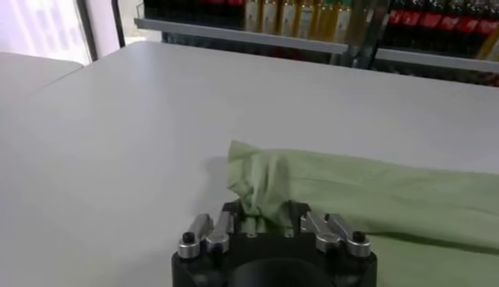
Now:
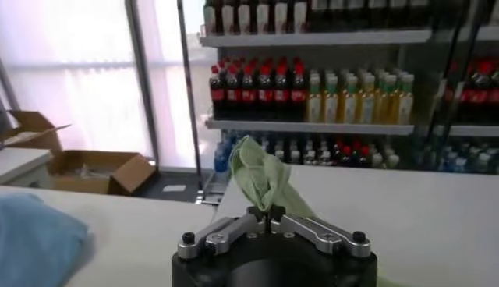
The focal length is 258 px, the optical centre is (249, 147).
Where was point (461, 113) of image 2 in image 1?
[393, 37]
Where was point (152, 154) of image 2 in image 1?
[91, 65]
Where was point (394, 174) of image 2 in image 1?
[291, 63]
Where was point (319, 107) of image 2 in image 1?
[256, 13]
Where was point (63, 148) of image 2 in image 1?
out of view
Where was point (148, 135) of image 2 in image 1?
[85, 42]
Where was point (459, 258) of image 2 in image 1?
[303, 117]
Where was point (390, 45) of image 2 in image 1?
out of view
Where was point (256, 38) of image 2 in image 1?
out of view
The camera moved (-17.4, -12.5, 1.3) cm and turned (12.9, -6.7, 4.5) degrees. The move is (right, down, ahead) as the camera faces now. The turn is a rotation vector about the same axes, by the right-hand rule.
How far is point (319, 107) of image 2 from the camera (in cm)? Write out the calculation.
Match in image 1: (256, 13)
Lens distortion: small
With the camera's turn undone = (256, 13) rotated by (-12.9, 6.7, -4.5) degrees = (277, 78)
Shift in x = 277 − 319 = -42 px
Pixels from centre = 277 − 249 = 28 px
Depth = (focal length × move right − pixels from centre × move ahead) ÷ shift = (258 × (-17.4) − 28 × 1.3) ÷ (-42) = (-4489.2 − 36.4) ÷ (-42) = -4525.6 ÷ (-42) = 107.8 cm
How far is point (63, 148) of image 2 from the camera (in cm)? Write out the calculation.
Match in image 1: out of view, so can't triangulate
Estimated depth ≈ 212.6 cm
